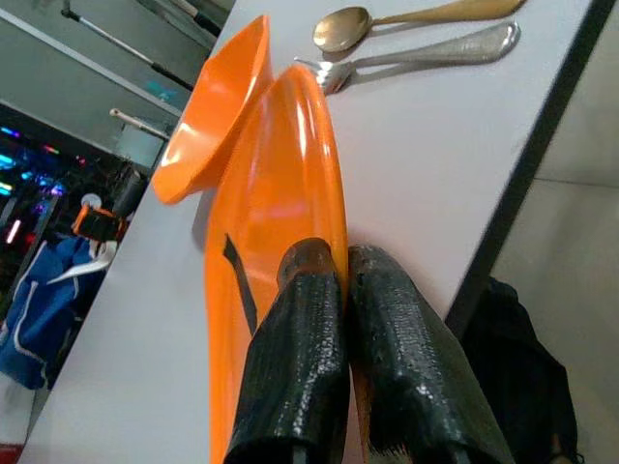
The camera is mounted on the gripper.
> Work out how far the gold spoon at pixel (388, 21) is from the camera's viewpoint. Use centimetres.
Around 24 cm.
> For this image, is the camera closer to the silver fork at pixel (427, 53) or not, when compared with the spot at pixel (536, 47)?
No.
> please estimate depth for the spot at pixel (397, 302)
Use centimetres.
Around 7 cm.
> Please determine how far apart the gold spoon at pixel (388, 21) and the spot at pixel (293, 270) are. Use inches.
Around 9 in.
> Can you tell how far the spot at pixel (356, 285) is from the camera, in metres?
Around 0.07 m.
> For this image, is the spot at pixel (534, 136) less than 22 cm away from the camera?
Yes.
